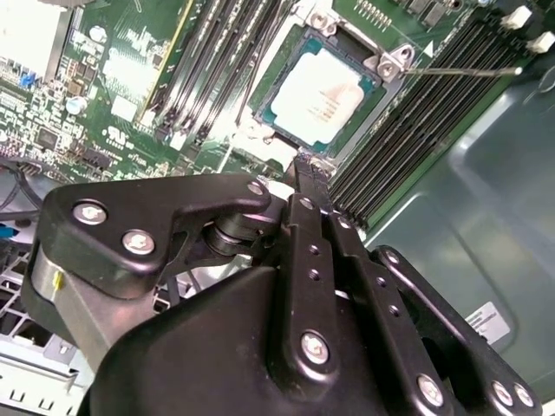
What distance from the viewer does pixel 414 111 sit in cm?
20.6

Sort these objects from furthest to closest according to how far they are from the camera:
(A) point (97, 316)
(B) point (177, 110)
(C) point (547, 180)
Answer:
(B) point (177, 110)
(C) point (547, 180)
(A) point (97, 316)

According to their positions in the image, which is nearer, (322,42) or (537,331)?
(537,331)

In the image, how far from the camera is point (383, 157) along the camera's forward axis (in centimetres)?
22.1

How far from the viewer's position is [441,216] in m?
0.202

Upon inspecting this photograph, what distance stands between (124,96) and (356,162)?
149 millimetres

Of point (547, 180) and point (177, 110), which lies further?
point (177, 110)

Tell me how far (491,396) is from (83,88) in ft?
0.767

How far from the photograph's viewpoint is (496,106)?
0.669 ft

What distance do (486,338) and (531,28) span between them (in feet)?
0.497

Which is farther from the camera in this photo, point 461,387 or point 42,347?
point 42,347

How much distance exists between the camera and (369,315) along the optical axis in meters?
0.082

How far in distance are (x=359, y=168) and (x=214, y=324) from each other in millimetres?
180

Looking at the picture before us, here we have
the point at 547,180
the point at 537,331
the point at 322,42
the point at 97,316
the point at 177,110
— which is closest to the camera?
the point at 97,316

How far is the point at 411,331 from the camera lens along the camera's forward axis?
79 mm

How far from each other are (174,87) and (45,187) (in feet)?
0.447

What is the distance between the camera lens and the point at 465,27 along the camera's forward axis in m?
0.182

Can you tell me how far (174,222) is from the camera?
0.084 metres

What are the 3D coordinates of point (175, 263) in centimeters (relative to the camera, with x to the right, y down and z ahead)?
(-2.8, 1.6, 9.5)

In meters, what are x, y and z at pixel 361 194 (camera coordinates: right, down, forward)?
(0.058, -0.008, 0.236)

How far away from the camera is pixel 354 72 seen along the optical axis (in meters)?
0.189

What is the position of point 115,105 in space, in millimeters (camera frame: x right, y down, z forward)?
(-97, -61, 208)

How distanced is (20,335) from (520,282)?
27.6 cm
